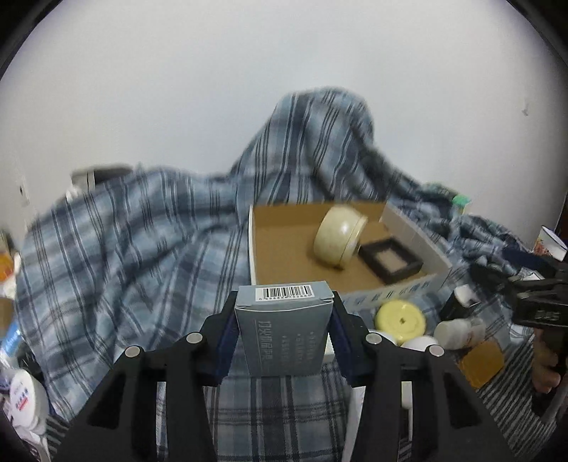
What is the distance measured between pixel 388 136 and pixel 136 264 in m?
0.576

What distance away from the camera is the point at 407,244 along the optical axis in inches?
12.06

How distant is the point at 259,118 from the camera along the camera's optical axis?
401 millimetres

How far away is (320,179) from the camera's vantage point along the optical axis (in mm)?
330

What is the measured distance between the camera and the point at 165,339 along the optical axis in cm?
15.3

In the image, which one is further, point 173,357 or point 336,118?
point 336,118

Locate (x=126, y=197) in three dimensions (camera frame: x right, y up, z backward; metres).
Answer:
(-0.256, 0.070, -0.284)

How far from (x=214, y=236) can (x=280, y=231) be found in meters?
0.102

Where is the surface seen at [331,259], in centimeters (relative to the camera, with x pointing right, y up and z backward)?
(5.7, -2.3, -25.9)

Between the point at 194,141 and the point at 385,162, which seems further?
the point at 194,141

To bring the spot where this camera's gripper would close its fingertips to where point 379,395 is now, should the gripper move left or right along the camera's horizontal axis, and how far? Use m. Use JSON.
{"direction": "right", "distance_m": 0.027}

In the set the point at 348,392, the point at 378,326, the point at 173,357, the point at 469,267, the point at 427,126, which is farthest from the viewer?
the point at 427,126

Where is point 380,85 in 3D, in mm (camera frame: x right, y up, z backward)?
(227, 362, -380)

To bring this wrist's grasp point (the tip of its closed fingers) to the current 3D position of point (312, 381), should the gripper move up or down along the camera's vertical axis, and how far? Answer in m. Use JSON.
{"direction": "down", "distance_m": 0.084}

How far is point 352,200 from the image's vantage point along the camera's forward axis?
0.378 meters

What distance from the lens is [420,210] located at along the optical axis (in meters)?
0.353

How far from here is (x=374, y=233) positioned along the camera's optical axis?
34.7 cm

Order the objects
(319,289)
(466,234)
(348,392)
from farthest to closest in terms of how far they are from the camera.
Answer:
1. (466,234)
2. (348,392)
3. (319,289)

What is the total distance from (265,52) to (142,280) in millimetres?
460

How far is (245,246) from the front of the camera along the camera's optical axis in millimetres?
306

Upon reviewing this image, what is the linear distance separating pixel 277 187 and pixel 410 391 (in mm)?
304

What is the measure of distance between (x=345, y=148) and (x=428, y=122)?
371mm

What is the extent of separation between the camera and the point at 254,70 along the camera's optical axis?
0.340 metres

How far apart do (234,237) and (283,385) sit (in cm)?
21.5

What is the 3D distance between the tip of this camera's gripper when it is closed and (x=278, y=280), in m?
0.130

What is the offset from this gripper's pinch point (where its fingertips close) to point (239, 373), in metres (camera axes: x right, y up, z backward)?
(-0.038, -0.080, -0.030)

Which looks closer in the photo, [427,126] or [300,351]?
[300,351]
